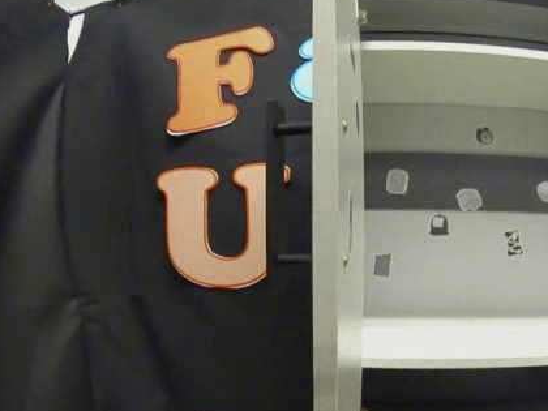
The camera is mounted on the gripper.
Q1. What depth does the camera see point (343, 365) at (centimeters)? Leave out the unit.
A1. 28.4

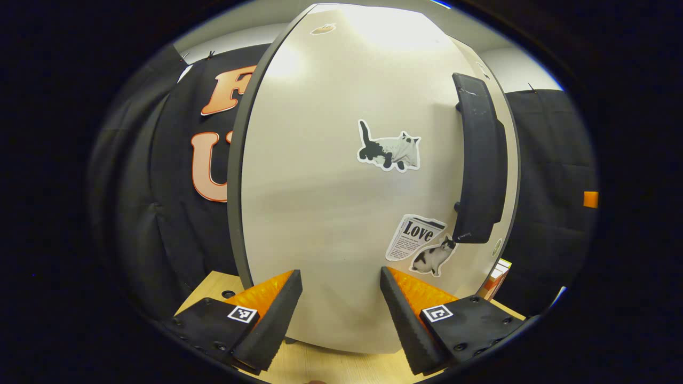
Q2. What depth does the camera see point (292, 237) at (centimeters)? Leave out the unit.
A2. 15.0

